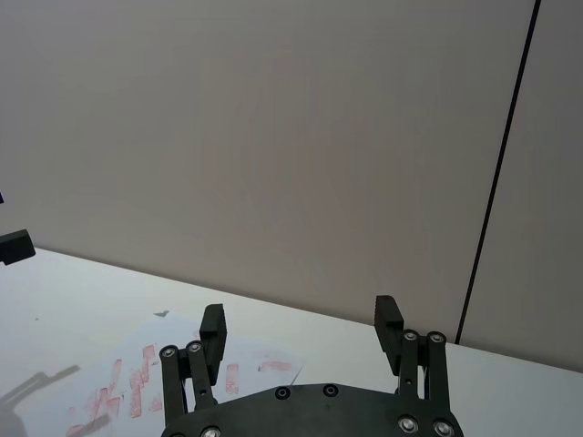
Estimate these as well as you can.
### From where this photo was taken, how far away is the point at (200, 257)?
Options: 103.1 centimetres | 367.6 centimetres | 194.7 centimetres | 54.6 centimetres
54.6 centimetres

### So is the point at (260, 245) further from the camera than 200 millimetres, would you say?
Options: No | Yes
Yes

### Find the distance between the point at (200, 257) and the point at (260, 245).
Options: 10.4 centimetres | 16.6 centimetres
10.4 centimetres

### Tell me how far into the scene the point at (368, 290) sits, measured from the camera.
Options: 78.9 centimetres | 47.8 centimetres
47.8 centimetres

